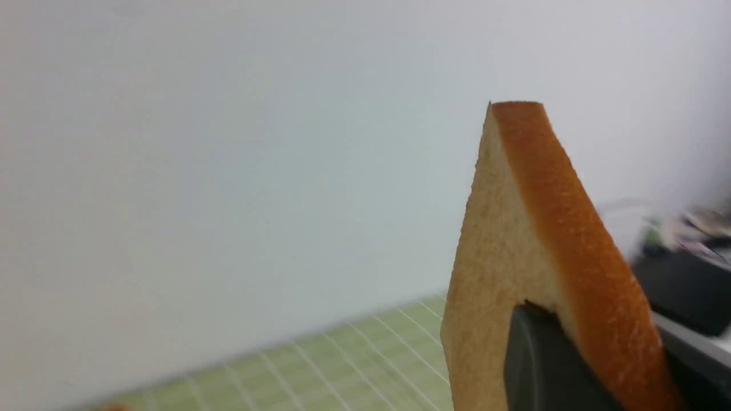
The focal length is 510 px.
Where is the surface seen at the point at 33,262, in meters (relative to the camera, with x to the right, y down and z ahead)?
(-0.318, 0.049, 0.493)

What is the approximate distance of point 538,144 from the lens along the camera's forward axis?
5.55 inches

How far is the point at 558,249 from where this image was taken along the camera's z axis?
0.365 ft

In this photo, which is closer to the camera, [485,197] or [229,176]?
[485,197]

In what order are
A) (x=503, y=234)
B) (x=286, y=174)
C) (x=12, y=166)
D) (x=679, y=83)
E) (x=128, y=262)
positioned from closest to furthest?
1. (x=503, y=234)
2. (x=12, y=166)
3. (x=128, y=262)
4. (x=286, y=174)
5. (x=679, y=83)

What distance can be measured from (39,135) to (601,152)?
3.225 ft

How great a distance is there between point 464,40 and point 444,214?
28.5cm

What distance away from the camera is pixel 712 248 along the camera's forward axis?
4.709 feet

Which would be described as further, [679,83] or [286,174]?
[679,83]

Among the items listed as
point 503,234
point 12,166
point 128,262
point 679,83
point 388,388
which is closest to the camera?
point 503,234

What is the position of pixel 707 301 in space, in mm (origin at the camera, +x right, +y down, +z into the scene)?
(712, 189, 1089)

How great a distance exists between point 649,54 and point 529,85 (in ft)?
1.099

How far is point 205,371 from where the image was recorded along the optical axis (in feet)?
2.182

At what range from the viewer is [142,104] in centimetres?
48.5

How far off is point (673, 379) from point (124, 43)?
482 millimetres

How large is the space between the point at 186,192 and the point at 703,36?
107.5 centimetres

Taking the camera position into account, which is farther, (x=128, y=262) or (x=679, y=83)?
(x=679, y=83)

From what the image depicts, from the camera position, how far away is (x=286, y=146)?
0.600m

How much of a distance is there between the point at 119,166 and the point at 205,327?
0.248 meters

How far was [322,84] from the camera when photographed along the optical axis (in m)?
0.588

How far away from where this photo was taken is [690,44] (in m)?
1.047

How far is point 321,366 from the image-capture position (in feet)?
2.326

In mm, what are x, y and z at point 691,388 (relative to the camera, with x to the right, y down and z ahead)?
(53, 29, 85)
